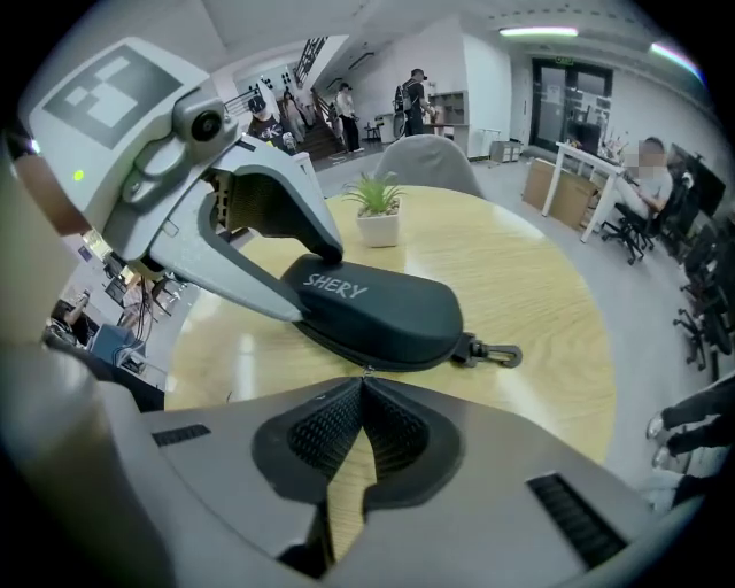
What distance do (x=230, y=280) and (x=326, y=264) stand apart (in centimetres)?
7.3

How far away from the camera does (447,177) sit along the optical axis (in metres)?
0.477

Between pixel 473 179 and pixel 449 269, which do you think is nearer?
pixel 449 269

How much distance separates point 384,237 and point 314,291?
12.3cm

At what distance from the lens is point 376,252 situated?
0.219 metres

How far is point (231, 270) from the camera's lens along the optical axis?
7.8 centimetres

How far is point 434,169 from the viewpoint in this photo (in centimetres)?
49.0

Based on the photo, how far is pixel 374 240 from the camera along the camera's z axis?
21.2 centimetres

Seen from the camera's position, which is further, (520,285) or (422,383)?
(520,285)

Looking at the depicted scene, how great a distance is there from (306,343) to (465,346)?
0.139m

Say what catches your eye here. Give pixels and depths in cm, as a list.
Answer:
- clip (496, 355): 10.8 cm
- case (385, 316): 9.6 cm

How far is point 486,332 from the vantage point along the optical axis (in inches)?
4.93

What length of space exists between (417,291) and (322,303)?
6.3cm

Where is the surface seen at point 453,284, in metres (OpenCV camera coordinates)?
(0.087, -0.008, 0.162)

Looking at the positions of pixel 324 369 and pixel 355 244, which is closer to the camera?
pixel 324 369

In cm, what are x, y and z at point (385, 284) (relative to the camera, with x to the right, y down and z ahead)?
(1.2, -0.5, 11.1)

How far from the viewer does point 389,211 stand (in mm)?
189

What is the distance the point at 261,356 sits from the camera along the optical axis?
159 millimetres
